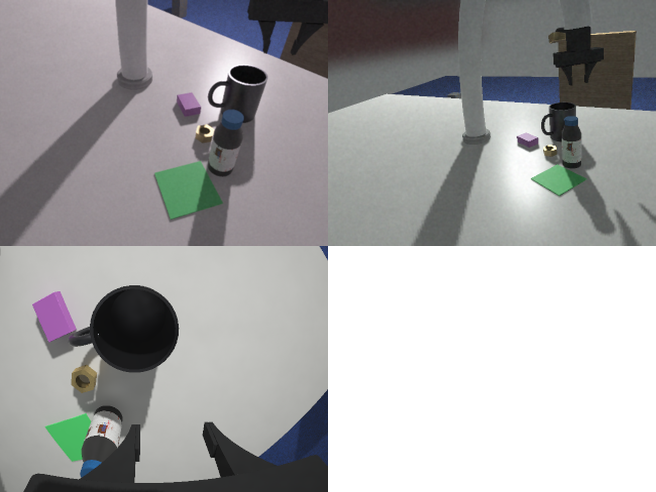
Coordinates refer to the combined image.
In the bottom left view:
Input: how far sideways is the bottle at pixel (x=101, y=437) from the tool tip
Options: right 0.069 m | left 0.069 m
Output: left 0.069 m
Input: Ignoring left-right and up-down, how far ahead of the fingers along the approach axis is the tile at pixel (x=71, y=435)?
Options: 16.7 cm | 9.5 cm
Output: 16.7 cm
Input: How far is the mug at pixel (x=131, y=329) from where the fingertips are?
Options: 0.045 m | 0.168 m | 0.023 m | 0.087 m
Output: 0.168 m
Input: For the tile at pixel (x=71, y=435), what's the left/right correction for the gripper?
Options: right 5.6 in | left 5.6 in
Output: left 5.6 in
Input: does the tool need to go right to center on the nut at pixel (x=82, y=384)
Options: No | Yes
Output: No
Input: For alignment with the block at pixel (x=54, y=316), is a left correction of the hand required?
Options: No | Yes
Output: Yes
